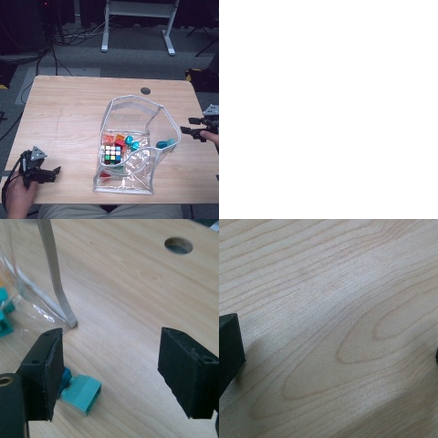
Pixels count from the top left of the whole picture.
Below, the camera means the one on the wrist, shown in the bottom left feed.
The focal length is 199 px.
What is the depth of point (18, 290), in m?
0.294
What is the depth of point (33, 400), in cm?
7.1
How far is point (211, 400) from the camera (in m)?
0.072
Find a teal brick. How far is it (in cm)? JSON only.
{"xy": [80, 391], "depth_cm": 18.8}
